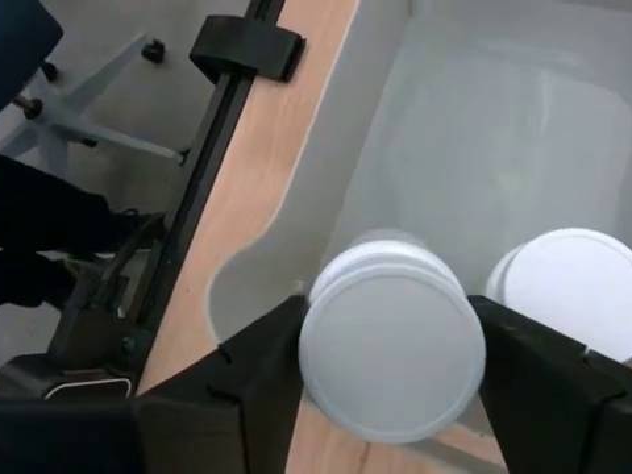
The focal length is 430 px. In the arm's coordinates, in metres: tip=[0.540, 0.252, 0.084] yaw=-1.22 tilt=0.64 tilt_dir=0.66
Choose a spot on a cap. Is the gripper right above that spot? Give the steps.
Cap: at (374, 269)
Going straight down, the gripper lands at: (383, 311)
Gap right in the image ≈ 0.002 m
Gap up in the image ≈ 0.006 m
Image right, in the arm's axes = (cos(yaw), sin(yaw)) = (cos(-1.22), sin(-1.22)) = (0.344, -0.939)
Image up, in the arm's axes = (-sin(yaw), cos(yaw)) = (0.939, 0.344)
Move = gap right × image right + gap up × image up = 0.002 × (0.344, -0.939) + 0.006 × (0.939, 0.344) = (0.006, 0.000) m
New position = tip + move = (0.540, 0.252) + (0.006, 0.000) = (0.546, 0.252) m
Distance to move = √(0.006² + 0.000²) = 0.006 m
Lined up (within 0.02 m)? 0.006 < 0.02, so yes
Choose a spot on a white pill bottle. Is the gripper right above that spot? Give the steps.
White pill bottle: at (393, 345)
Going straight down, the gripper lands at: (383, 311)
Gap right in the image ≈ 0.005 m
Gap up in the image ≈ -0.008 m
Image right, in the arm's axes = (cos(yaw), sin(yaw)) = (cos(-1.22), sin(-1.22)) = (0.344, -0.939)
Image up, in the arm's axes = (-sin(yaw), cos(yaw)) = (0.939, 0.344)
Move = gap right × image right + gap up × image up = 0.005 × (0.344, -0.939) + (-0.008) × (0.939, 0.344) = (-0.006, -0.007) m
New position = tip + move = (0.540, 0.252) + (-0.006, -0.007) = (0.534, 0.245) m
Distance to move = √((-0.006)² + (-0.007)²) = 0.009 m
Lined up (within 0.02 m)? 0.009 < 0.02, so yes
